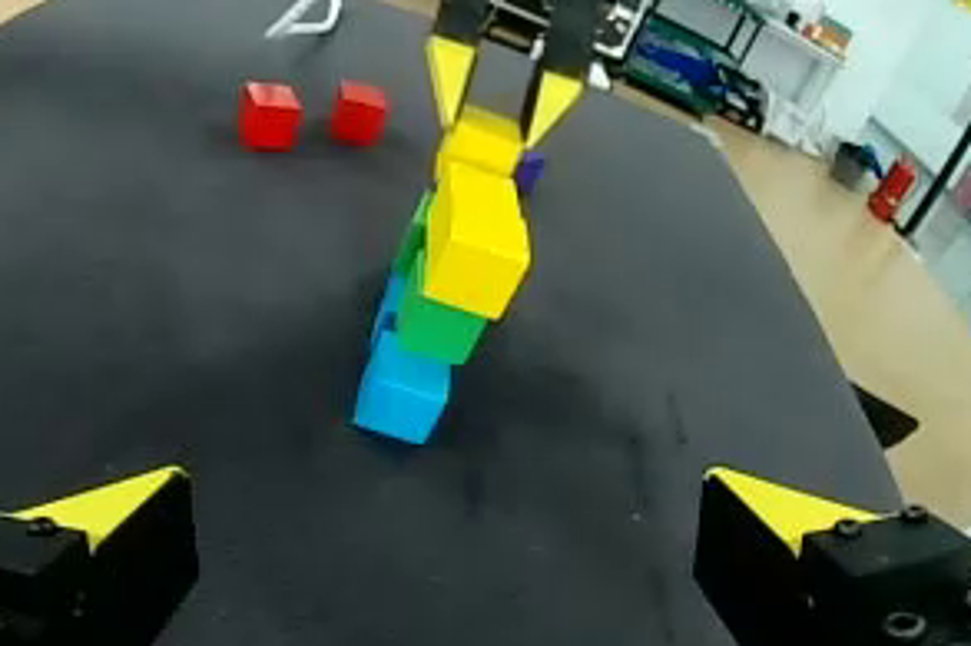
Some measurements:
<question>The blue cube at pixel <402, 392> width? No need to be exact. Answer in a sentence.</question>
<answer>The width across the blue cube at pixel <402, 392> works out to 0.03 m.</answer>
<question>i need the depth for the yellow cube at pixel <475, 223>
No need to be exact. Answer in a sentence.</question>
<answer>From the lens, the yellow cube at pixel <475, 223> is about 0.26 m away.</answer>
